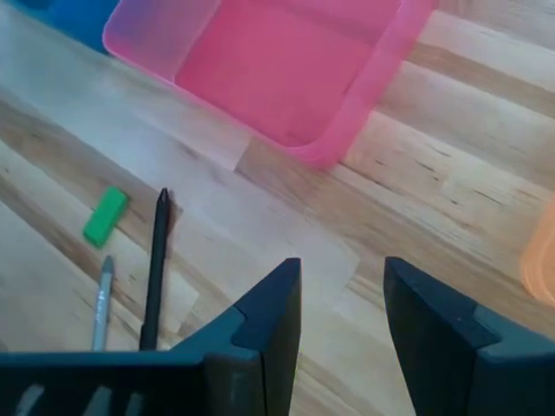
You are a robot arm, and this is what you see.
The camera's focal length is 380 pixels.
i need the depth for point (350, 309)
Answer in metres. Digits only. 0.243
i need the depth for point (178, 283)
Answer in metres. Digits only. 0.289
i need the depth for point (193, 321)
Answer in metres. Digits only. 0.279
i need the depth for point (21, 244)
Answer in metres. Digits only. 0.348
